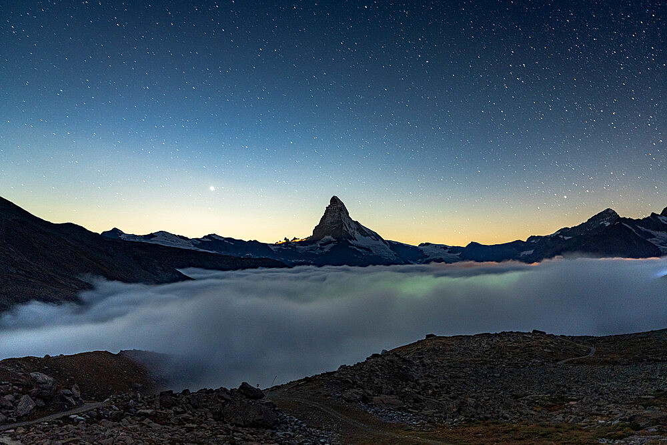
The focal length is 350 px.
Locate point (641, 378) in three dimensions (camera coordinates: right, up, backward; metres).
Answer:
(46.61, -23.63, -52.91)

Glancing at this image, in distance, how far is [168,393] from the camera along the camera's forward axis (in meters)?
35.0

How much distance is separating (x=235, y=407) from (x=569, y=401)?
38132 mm

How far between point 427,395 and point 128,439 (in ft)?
123

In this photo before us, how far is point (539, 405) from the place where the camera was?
1598 inches

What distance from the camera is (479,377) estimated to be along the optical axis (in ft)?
204

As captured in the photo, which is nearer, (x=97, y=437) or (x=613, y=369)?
(x=97, y=437)

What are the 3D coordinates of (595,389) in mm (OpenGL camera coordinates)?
(37296, -23756, -49781)

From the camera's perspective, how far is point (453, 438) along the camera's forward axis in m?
29.0

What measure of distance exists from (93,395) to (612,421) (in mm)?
79871

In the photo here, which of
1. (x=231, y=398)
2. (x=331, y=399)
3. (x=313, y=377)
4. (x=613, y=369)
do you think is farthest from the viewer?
(x=613, y=369)

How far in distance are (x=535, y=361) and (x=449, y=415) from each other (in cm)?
5385

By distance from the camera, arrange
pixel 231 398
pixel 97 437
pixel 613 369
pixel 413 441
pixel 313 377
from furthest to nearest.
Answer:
1. pixel 613 369
2. pixel 313 377
3. pixel 231 398
4. pixel 413 441
5. pixel 97 437

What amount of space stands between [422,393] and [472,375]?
62.5ft

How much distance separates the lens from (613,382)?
173 ft

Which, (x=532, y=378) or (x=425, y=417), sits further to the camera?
(x=532, y=378)

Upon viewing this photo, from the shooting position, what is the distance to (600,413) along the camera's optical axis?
3197cm

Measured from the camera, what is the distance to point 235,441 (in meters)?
27.5

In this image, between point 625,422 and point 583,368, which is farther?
point 583,368

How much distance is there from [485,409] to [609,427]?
14444 millimetres

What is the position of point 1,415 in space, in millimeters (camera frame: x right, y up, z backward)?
(-28174, -16334, -29609)

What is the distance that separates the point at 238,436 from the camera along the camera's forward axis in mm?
28891

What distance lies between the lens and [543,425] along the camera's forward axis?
30688 millimetres
